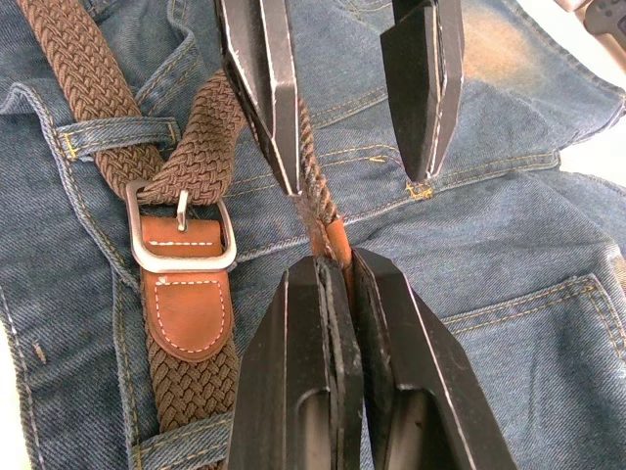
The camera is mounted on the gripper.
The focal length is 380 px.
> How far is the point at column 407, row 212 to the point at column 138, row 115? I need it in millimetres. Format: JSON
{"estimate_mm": 143}
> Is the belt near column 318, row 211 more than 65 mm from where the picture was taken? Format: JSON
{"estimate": true}
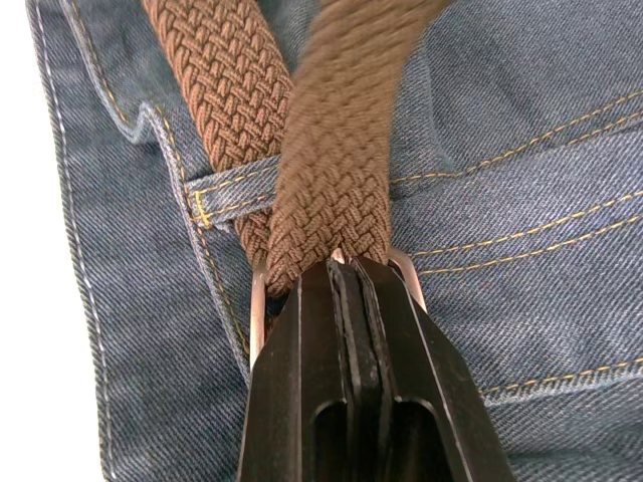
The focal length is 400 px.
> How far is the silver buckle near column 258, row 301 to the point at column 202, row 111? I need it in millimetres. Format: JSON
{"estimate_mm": 53}
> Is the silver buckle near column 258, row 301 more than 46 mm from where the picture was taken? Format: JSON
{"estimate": true}
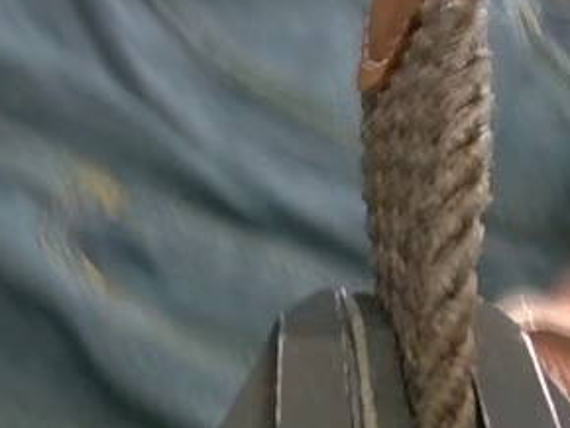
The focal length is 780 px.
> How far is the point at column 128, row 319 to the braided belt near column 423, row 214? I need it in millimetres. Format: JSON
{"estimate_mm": 143}
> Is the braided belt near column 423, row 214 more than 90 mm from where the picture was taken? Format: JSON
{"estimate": false}
